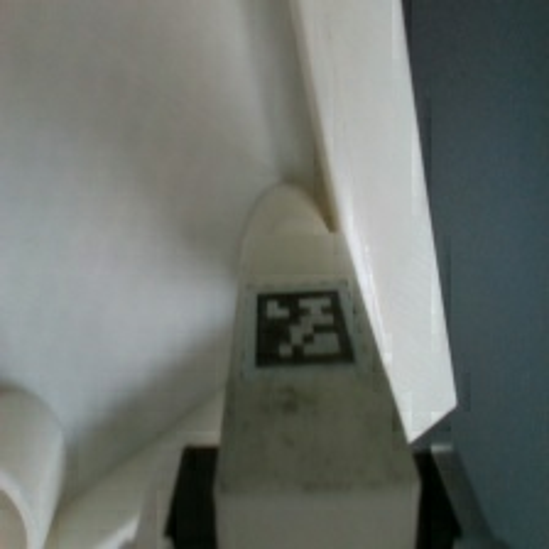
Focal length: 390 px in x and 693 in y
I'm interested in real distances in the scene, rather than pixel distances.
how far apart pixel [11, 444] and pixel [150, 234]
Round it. 7 centimeters
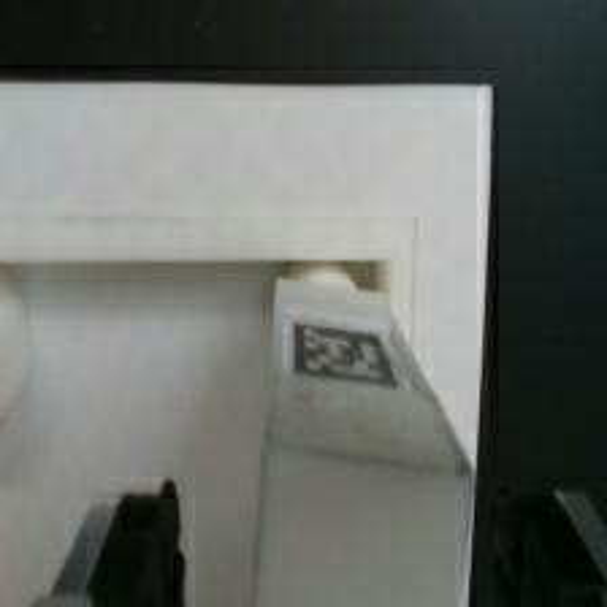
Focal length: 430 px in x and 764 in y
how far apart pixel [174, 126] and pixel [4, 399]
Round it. 9 centimeters
